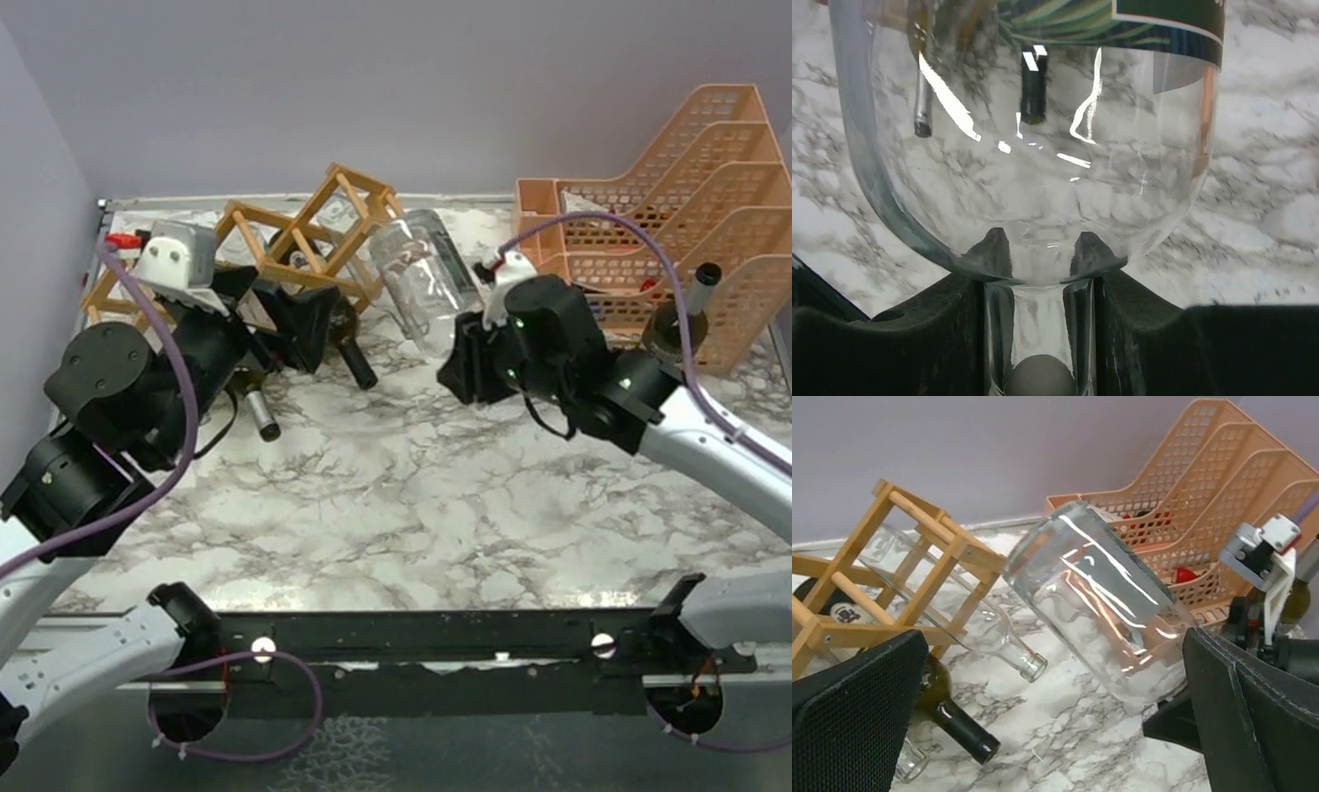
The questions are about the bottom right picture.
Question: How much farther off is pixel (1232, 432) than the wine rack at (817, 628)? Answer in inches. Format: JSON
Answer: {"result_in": 15.3}

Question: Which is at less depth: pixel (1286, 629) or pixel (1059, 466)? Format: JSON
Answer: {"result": "pixel (1286, 629)"}

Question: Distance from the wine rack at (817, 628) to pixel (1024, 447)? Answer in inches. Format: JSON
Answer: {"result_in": 20.0}

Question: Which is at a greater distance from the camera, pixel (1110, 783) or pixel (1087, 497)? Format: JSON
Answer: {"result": "pixel (1087, 497)"}

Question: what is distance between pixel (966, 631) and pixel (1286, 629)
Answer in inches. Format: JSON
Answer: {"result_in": 16.1}

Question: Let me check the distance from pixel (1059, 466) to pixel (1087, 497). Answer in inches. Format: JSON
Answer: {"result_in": 3.0}

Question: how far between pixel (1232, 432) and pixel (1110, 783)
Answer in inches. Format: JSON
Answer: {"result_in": 22.9}

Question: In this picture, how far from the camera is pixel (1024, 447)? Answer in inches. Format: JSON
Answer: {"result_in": 29.8}

